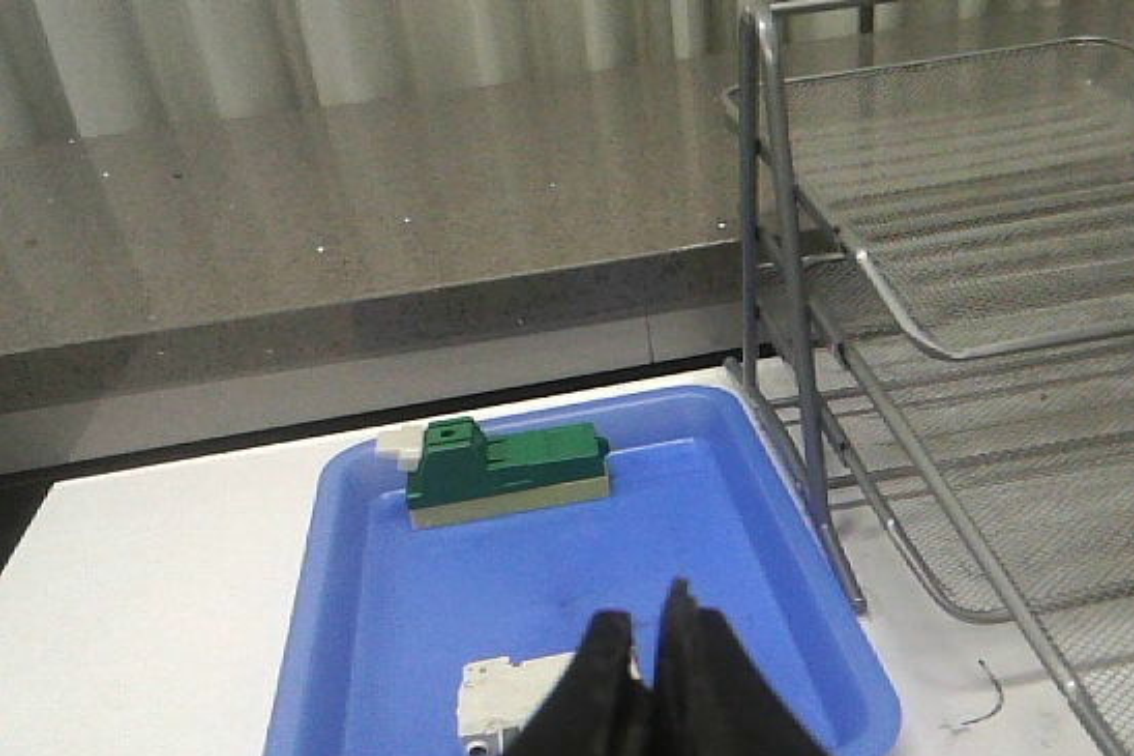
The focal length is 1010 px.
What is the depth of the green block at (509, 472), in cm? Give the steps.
Actual size ≈ 11.0 cm
Endpoints: (410, 472), (605, 472)
Size in pixels = 605 - 410 = 195 px
Depth = focal length * actual size / size in pixels = 1010 * 11.0 / 195 = 57.0 cm
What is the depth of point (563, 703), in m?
0.10
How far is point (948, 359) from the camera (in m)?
0.39
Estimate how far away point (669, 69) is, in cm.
115.0
